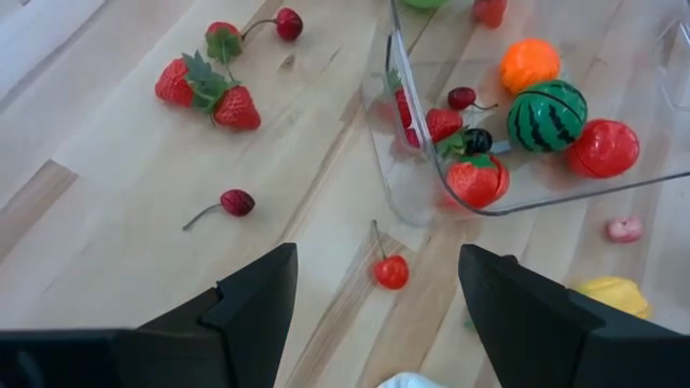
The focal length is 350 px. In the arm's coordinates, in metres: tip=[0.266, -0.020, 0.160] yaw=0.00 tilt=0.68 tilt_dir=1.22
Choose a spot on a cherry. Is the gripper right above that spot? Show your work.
Cherry: at (235, 202)
Where the gripper would land: (304, 283)
Error right in the picture: about -0.053 m
Error up in the picture: about 0.054 m
Picture right, in the arm's axes = (cos(yaw), sin(yaw)) = (cos(0.00), sin(0.00)) = (1.000, 0.000)
Picture up, in the arm's axes = (-sin(yaw), cos(yaw)) = (0.000, 1.000)
Move = error right * picture right + error up * picture up = -0.053 * (1.000, 0.000) + 0.054 * (0.000, 1.000) = (-0.053, 0.054) m
Goal = tip + move = (0.266, -0.020) + (-0.053, 0.054) = (0.213, 0.034) m
Distance to move = sqrt((-0.053)^2 + 0.054^2) = 0.076 m
Lined up (within 0.02 m)? 0.076 >= 0.02, so no
